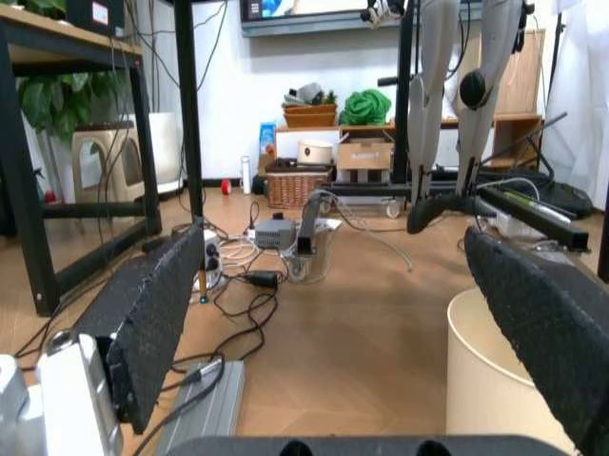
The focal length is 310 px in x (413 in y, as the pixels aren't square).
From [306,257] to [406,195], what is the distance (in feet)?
2.80

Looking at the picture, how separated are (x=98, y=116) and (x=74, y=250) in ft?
3.83

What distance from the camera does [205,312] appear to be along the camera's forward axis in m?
1.03

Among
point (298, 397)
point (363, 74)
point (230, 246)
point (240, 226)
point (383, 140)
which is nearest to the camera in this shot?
point (298, 397)

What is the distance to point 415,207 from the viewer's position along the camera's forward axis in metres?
1.08

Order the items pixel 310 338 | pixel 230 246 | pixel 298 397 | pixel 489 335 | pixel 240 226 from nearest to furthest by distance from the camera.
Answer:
pixel 489 335 → pixel 298 397 → pixel 310 338 → pixel 230 246 → pixel 240 226

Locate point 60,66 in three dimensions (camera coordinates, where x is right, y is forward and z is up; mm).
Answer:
(-1117, 1394, 551)

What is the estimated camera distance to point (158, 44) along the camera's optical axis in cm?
251.6

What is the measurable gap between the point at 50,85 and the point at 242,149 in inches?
51.92

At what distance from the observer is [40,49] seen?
100.8cm

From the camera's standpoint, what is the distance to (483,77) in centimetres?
99.4

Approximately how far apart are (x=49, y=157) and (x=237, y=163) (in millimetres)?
1427

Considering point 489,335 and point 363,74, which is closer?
point 489,335

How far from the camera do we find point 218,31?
242.5cm

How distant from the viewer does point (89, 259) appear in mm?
1233

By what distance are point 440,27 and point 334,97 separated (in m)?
1.32

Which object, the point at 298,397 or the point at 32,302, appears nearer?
the point at 298,397

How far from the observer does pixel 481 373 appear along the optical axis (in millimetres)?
396

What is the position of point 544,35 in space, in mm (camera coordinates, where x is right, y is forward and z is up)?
(1518, 1917, 902)

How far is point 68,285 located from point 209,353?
2.203 ft

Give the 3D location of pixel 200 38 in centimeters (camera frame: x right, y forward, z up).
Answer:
(-83.0, 246.1, 114.0)

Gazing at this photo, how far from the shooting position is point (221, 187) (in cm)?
261.9
